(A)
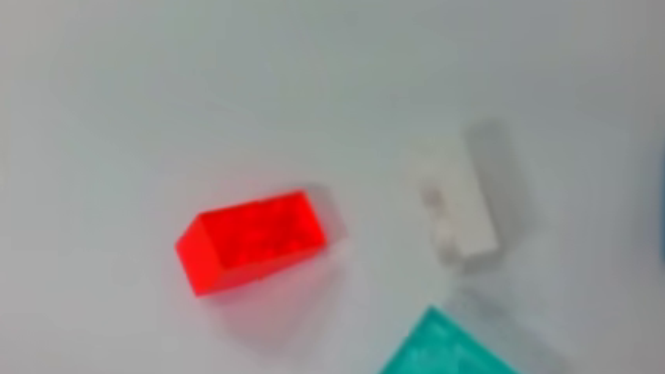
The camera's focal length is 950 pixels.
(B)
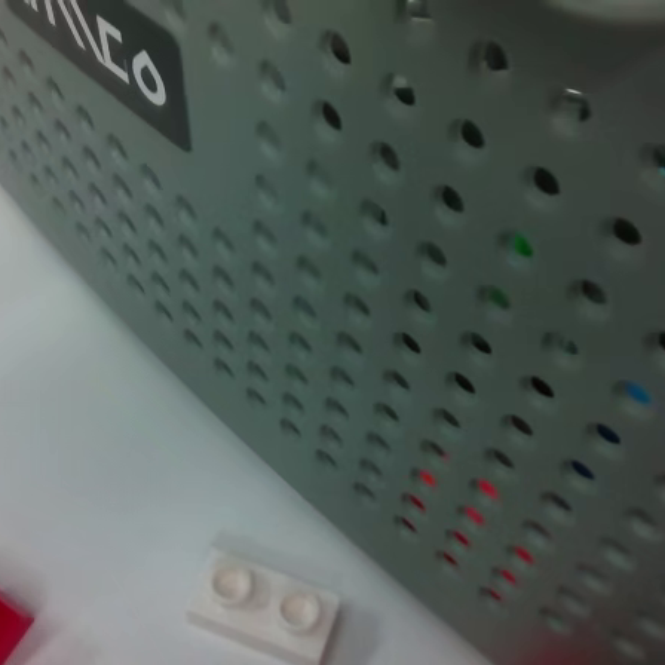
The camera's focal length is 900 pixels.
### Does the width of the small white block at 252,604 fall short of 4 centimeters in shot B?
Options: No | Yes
Yes

